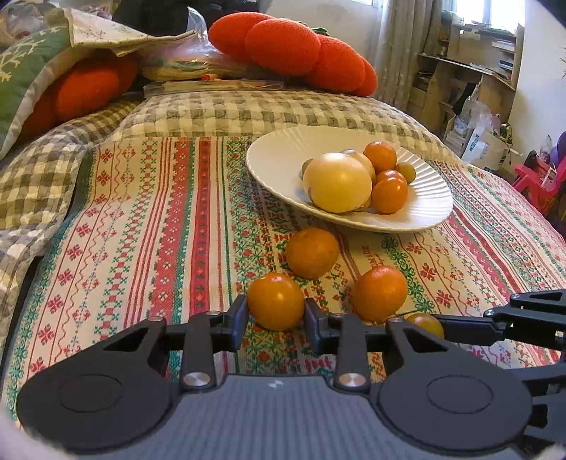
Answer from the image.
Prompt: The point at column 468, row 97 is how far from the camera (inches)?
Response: About 49.8in

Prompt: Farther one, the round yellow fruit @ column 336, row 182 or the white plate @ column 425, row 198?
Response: The white plate

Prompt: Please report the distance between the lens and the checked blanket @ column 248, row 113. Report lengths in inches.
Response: About 12.3in

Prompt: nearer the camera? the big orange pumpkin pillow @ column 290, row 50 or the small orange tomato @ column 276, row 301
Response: The small orange tomato

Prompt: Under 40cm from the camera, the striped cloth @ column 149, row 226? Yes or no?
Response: Yes

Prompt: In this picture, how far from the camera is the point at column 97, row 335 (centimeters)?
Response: About 14.1cm

